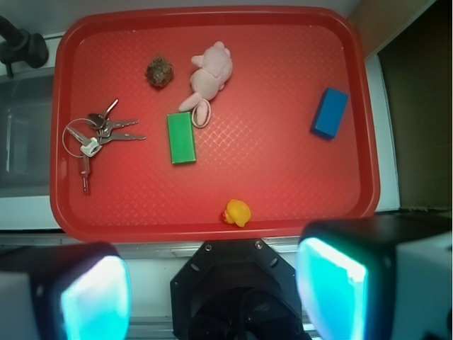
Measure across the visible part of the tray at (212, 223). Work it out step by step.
Physical size ≈ 41.4 cm
Edges: (52, 129), (371, 117)
Size in the image = √((371 - 52)² + (129 - 117)²) = 319 px
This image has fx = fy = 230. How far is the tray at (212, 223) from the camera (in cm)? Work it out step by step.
Depth = focal length × physical size / size in the image = 230 × 41.4 / 319 = 29.8 cm
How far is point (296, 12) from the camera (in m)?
0.302
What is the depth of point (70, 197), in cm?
29.5
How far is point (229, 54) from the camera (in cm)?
28.9
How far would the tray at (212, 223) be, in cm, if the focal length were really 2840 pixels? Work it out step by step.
Depth = focal length × physical size / size in the image = 2840 × 41.4 / 319 = 368.6 cm
